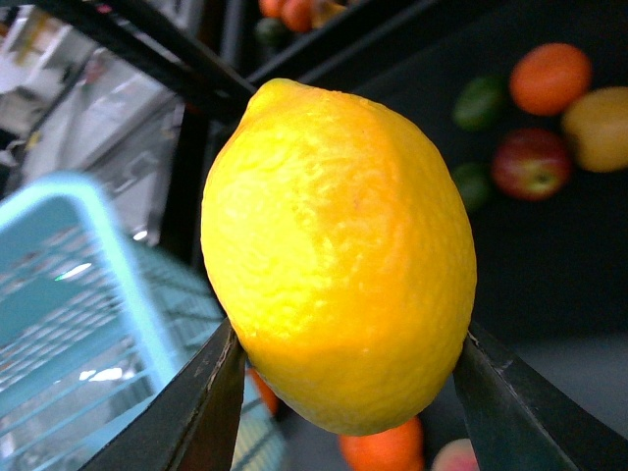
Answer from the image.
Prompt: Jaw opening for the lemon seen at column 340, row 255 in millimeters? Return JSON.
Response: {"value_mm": 56}

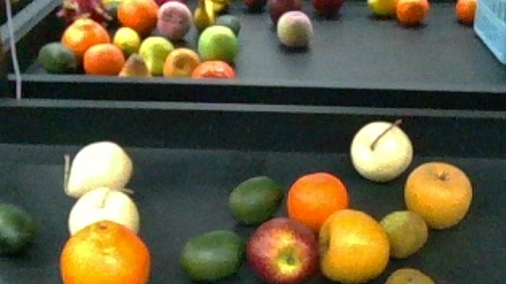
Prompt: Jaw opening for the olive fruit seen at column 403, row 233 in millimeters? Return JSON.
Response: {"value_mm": 52}

